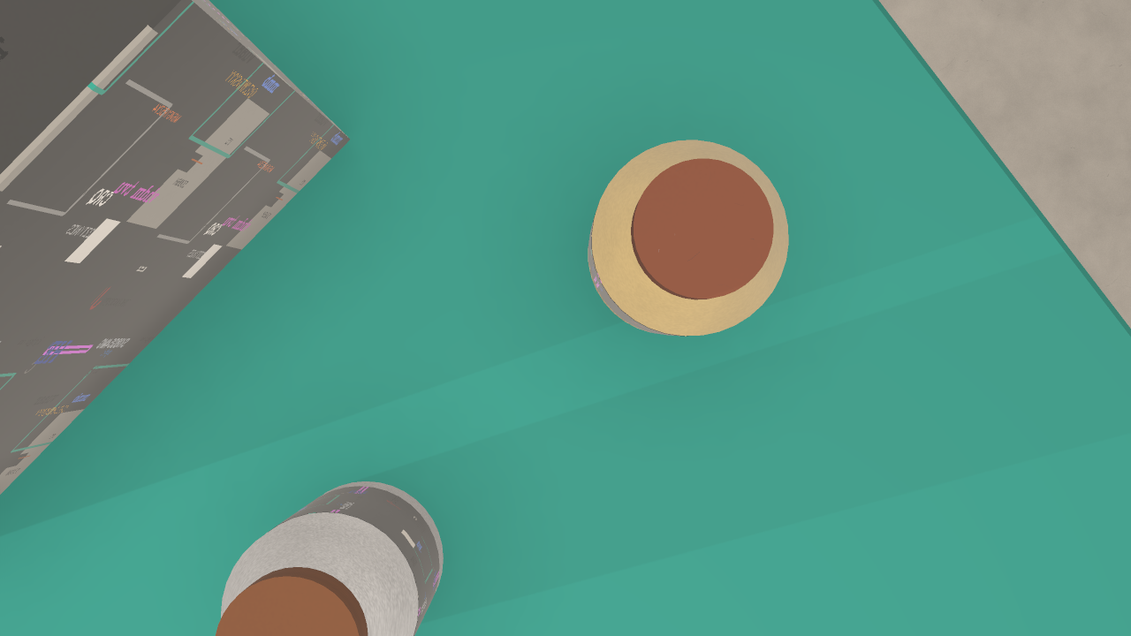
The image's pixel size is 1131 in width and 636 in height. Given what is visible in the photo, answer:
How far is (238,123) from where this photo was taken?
35.1cm

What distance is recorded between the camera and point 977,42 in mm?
1324

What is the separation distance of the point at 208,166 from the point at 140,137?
5.7 cm

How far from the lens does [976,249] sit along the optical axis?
46.4 centimetres

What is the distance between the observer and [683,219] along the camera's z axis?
0.347 meters

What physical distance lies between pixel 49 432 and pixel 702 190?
0.208m

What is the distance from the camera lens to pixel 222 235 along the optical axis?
16.83 inches

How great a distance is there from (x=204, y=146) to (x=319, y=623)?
4.05 inches

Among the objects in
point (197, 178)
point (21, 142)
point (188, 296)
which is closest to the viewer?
point (21, 142)

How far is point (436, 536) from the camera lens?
45.6 cm

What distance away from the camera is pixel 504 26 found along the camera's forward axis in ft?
1.524

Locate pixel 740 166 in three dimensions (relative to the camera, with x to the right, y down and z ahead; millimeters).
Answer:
(40, -35, 374)

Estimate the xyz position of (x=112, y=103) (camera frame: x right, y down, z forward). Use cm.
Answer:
(-7.7, -3.6, 27.6)

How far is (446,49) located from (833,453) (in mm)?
160

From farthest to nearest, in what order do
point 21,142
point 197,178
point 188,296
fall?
point 188,296
point 197,178
point 21,142

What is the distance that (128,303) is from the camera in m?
0.403

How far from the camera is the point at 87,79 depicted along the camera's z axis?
0.262m

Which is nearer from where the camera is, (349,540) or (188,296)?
(349,540)

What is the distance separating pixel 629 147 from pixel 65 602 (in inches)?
8.14

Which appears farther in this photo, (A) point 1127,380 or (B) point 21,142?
(A) point 1127,380

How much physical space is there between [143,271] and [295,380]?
8.4 cm

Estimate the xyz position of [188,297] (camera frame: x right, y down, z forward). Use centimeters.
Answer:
(-10.6, -0.6, 45.6)

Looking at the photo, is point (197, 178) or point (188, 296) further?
point (188, 296)
